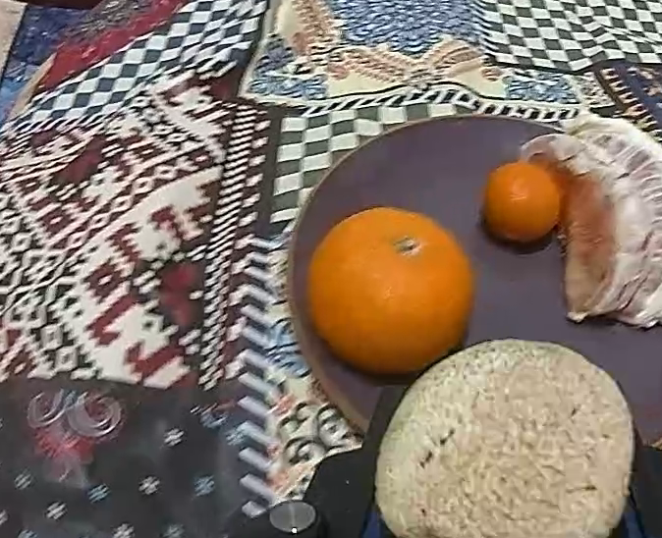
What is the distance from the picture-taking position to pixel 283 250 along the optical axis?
0.271 meters

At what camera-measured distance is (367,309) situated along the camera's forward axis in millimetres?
209

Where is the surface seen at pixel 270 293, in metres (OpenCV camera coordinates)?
(-0.026, 0.010, 0.256)

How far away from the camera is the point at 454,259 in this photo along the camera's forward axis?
22.0cm

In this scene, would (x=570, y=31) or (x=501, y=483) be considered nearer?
(x=501, y=483)

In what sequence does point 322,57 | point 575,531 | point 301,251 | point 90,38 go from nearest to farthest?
point 575,531 → point 301,251 → point 322,57 → point 90,38

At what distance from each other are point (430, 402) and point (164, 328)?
0.170 meters

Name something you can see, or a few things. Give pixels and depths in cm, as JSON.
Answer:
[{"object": "small mandarin", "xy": [524, 202], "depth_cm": 25.8}, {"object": "dark purple plate", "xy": [504, 305], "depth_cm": 25.6}, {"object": "large mandarin", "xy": [391, 288], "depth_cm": 20.9}, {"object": "sugarcane stick", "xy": [504, 462], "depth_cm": 8.5}, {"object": "peeled pomelo wedge", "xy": [627, 237], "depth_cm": 22.9}]

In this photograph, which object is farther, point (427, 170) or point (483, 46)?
point (483, 46)

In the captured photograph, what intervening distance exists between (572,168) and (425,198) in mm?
71

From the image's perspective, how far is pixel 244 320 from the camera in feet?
0.816

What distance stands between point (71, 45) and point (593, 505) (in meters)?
0.566

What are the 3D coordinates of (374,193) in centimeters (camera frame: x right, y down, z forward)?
(2.0, -3.5, 28.2)

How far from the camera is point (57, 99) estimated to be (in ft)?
1.316

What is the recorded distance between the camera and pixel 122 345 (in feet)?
0.773

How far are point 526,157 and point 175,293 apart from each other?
0.597ft

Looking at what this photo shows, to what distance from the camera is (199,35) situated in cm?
42.8

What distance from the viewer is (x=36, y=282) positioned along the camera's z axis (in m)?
0.256
